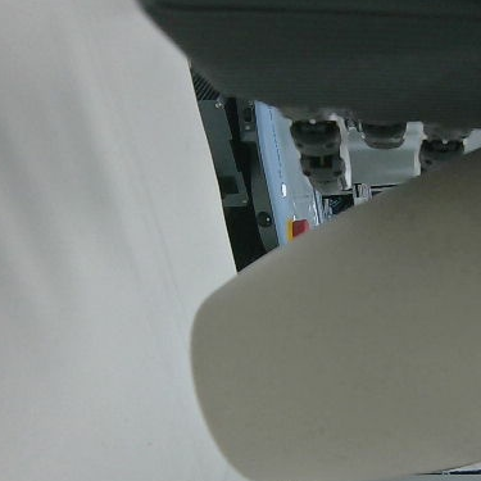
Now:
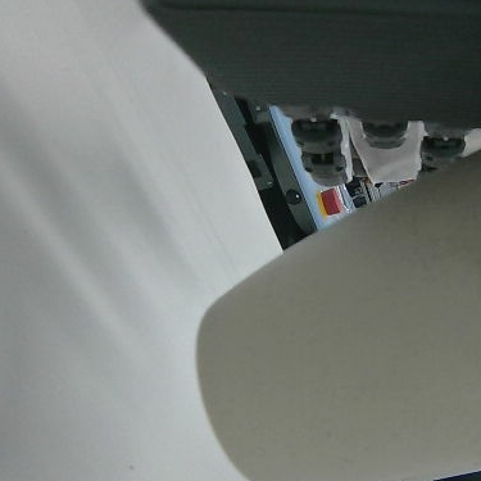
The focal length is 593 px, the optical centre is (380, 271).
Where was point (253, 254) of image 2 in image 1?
[197, 259]
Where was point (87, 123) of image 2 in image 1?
[35, 83]
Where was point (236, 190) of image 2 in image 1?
[195, 193]
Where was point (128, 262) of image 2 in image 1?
[41, 225]
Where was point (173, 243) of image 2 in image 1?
[103, 222]
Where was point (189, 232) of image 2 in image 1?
[125, 217]
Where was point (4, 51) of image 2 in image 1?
out of view
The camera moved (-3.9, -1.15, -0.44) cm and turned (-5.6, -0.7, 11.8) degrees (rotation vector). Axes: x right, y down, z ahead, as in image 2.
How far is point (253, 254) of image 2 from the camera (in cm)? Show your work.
Same point in image 1: (197, 259)
Lens distortion: small
With the camera's turn undone = (197, 259) rotated by (5.6, 0.7, -11.8) degrees = (200, 238)
Shift in x = 200 - 253 = -53 px
Pixels from centre = 200 - 380 = -180 px
Depth = (focal length * move right - pixels from centre * move ahead) / shift = (593 * (-3.9) - (-180) * (-0.44)) / (-53) = (-2312.7 - 79.2) / (-53) = -2391.9 / (-53) = 45.1 cm
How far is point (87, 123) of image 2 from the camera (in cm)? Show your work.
Same point in image 1: (35, 83)
Lens distortion: small
With the camera's turn undone = (35, 83) rotated by (5.6, 0.7, -11.8) degrees = (-3, 96)
Shift in x = -3 - 87 = -90 px
Pixels from centre = -3 - 380 = -383 px
Depth = (focal length * move right - pixels from centre * move ahead) / shift = (593 * (-3.9) - (-383) * (-0.44)) / (-90) = (-2312.7 - 168.52) / (-90) = -2481.22 / (-90) = 27.6 cm
